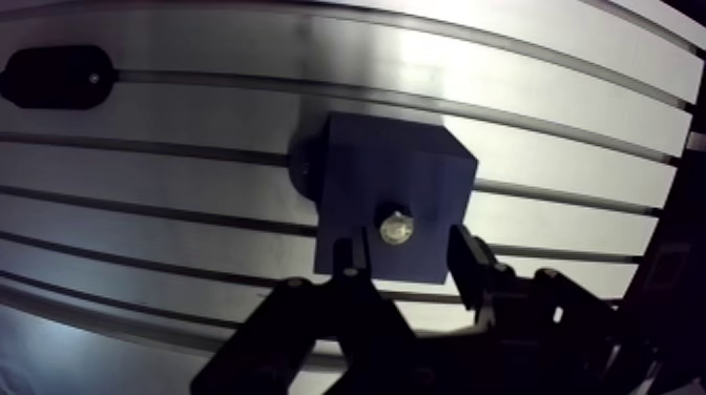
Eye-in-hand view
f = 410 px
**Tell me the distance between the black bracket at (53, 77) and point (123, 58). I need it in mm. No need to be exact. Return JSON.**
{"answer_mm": 58}

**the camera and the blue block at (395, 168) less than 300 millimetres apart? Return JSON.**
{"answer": true}

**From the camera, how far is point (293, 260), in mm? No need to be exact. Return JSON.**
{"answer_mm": 295}

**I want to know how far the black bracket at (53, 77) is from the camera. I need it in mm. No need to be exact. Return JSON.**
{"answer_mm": 222}

